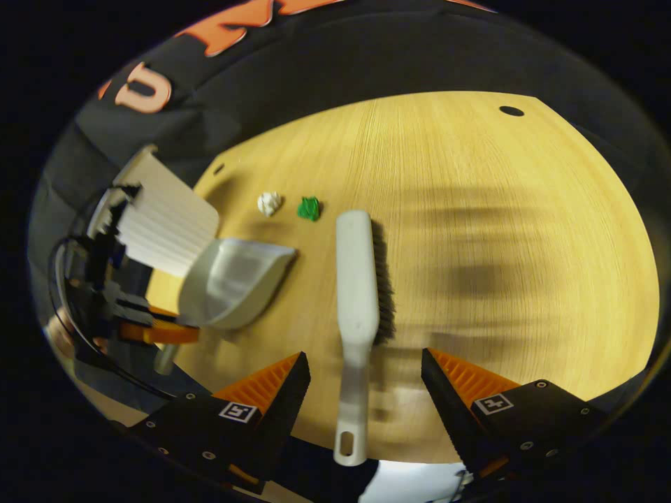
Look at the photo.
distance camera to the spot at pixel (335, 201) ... 12.1 inches
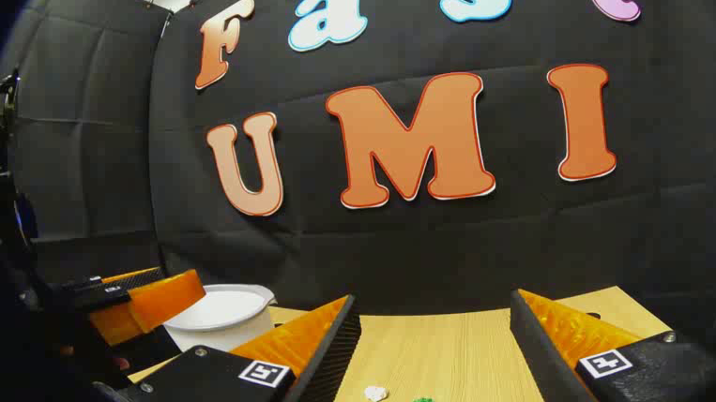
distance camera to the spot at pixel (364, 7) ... 23.3 inches
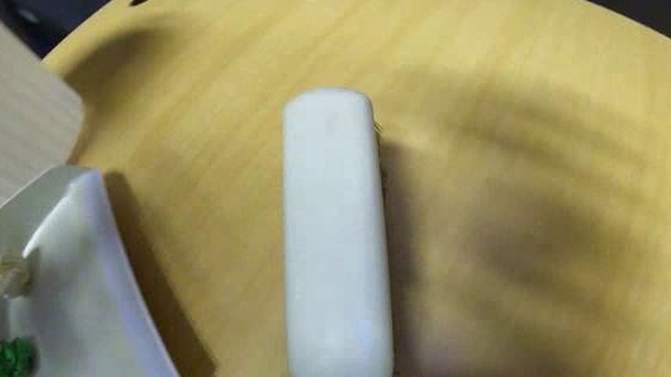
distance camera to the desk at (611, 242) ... 6.0 inches
